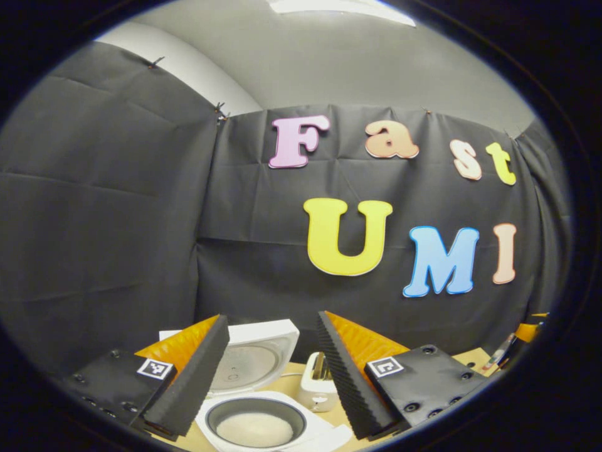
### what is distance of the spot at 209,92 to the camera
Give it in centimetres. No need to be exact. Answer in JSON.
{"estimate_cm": 156}

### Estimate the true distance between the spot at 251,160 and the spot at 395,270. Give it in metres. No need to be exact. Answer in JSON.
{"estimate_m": 0.92}

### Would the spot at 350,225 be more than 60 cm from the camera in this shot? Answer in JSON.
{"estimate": true}

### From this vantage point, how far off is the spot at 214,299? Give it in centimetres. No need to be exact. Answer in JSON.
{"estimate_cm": 86}

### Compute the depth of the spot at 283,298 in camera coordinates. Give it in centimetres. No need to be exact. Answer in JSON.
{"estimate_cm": 82}

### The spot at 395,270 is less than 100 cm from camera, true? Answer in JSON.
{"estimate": true}

